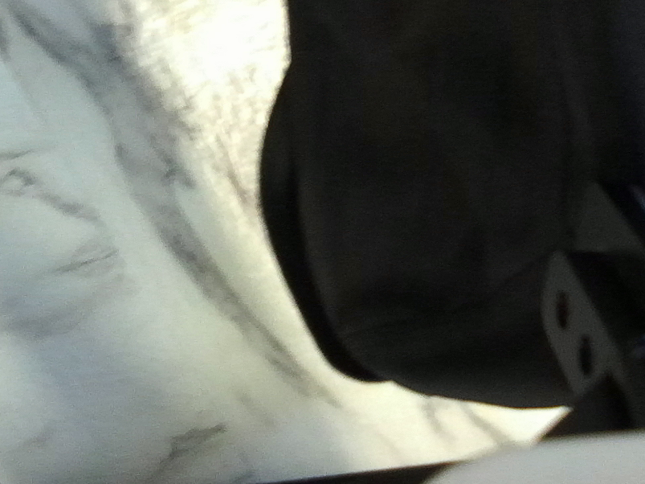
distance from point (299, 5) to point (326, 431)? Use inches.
8.1 inches
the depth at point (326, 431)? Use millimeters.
393 millimeters
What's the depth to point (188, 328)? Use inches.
15.0 inches
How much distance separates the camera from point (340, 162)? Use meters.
0.277 meters
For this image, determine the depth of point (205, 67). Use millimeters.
311 millimeters
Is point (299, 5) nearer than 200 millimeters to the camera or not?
no
